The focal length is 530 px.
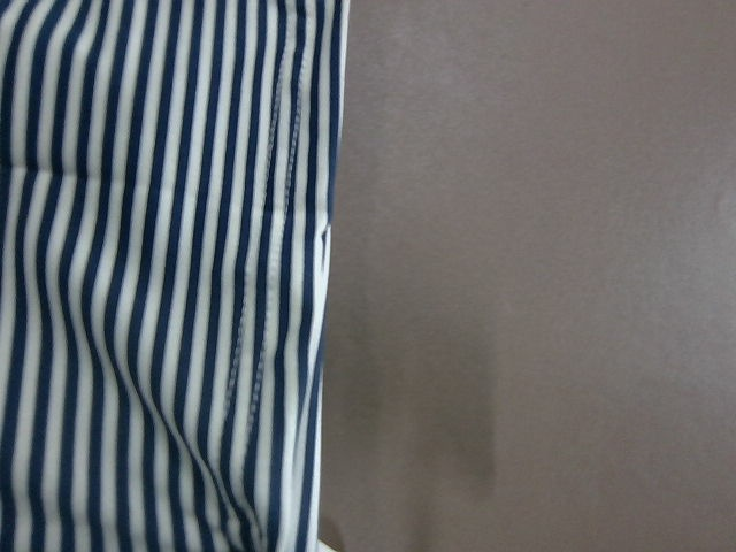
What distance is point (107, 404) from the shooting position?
147 mm

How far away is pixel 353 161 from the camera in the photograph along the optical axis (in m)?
0.17

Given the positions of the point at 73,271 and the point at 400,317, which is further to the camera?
the point at 400,317

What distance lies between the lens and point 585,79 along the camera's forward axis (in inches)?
8.08

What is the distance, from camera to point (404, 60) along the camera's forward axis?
18.0 cm

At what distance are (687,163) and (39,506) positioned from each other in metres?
0.26

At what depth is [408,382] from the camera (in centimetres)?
17.0

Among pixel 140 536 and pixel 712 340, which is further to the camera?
pixel 712 340

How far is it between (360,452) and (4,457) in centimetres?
9.7

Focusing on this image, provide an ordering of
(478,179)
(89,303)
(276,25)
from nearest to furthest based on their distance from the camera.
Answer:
1. (89,303)
2. (276,25)
3. (478,179)

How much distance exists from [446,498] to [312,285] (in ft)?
0.27

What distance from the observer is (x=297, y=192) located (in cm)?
16.0

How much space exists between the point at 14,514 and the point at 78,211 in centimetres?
8.3

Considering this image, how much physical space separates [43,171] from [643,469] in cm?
22.4

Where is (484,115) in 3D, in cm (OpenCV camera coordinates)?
(4.1, -5.6, 18.9)

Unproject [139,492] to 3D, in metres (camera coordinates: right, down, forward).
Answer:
(-0.063, 0.060, 0.145)

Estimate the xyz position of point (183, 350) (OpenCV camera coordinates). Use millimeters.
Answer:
(-52, 21, 148)

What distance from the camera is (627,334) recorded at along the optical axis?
0.20m

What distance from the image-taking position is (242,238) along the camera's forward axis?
15.5 cm

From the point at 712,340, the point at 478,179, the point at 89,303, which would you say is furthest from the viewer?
the point at 712,340

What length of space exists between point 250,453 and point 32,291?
74mm

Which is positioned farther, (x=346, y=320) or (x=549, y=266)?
(x=549, y=266)

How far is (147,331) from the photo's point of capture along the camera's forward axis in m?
0.14
